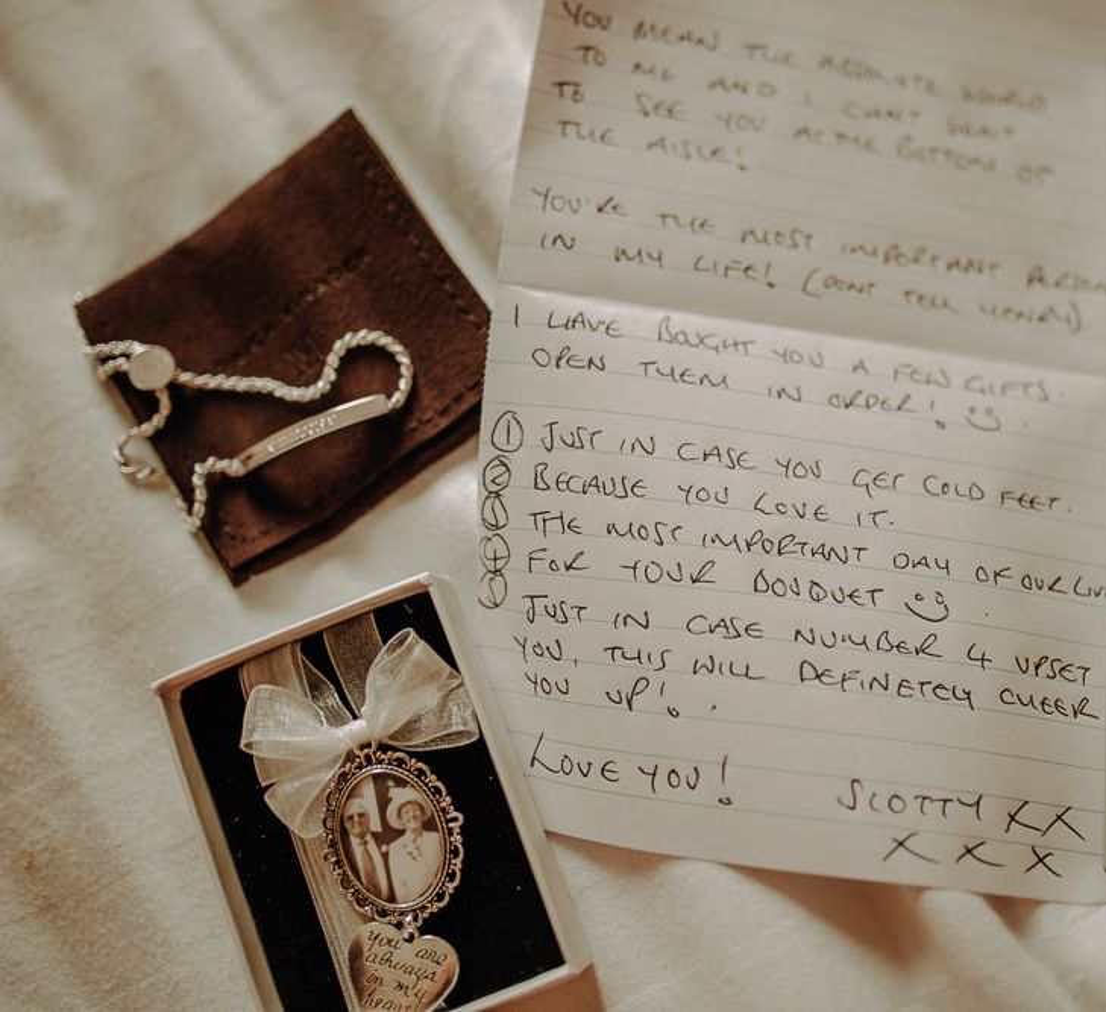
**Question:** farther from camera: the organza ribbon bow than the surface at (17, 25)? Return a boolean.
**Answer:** False

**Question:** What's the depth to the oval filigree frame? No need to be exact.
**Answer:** About 28 cm.

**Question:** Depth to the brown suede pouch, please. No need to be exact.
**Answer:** About 31 cm.

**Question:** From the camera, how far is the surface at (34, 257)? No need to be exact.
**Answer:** About 32 cm.

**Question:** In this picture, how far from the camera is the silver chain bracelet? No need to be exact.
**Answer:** About 30 cm.

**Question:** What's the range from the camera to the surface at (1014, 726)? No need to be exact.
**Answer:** About 30 cm.

